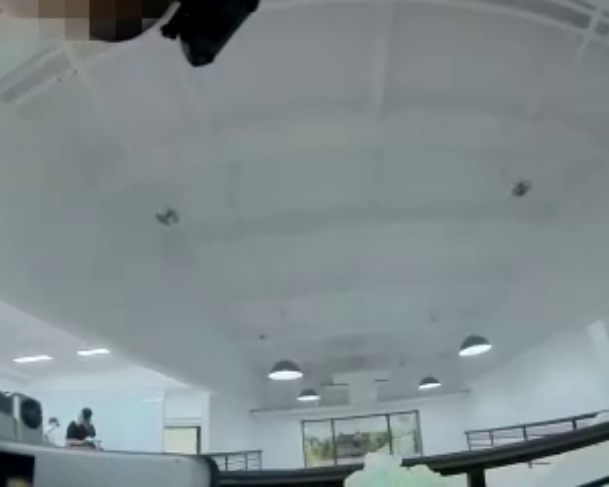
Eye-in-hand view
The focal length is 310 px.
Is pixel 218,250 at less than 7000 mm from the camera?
Yes
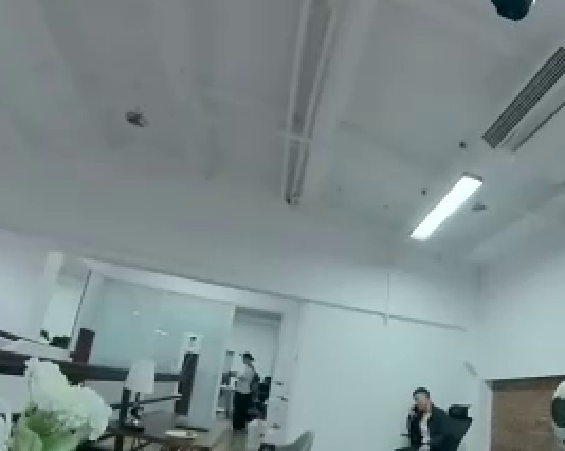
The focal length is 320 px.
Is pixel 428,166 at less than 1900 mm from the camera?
No
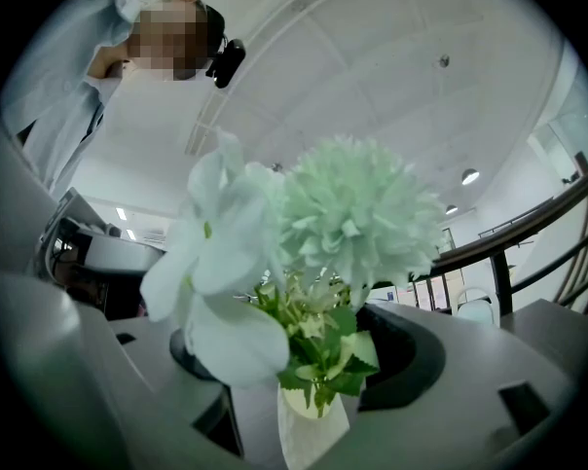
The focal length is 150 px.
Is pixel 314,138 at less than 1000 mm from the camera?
No
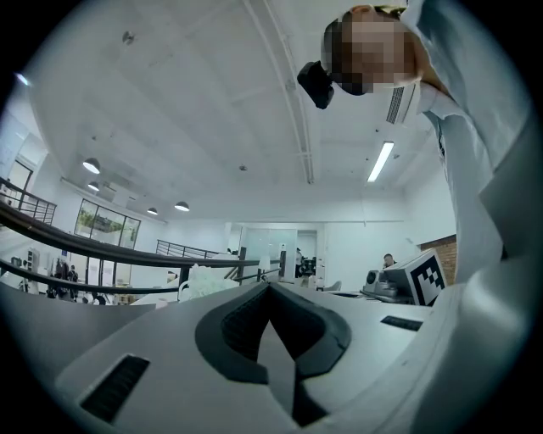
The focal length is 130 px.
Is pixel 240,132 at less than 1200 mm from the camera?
No
